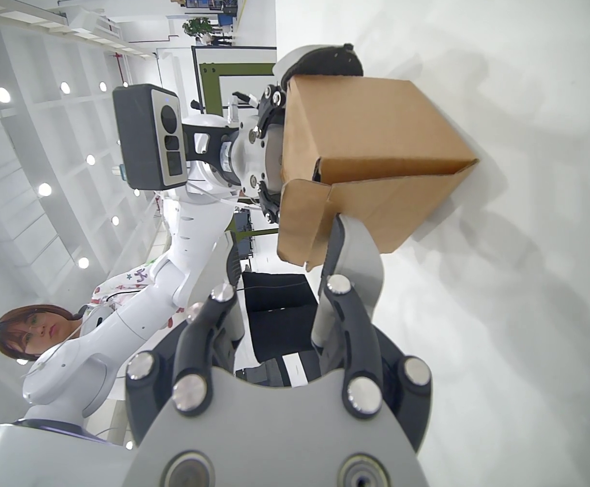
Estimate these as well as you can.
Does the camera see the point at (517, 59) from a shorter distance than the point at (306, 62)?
yes
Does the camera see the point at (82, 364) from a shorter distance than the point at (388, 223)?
no
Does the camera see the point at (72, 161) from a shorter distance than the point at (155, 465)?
no
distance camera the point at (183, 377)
Roughly 5.7 cm from the viewpoint.
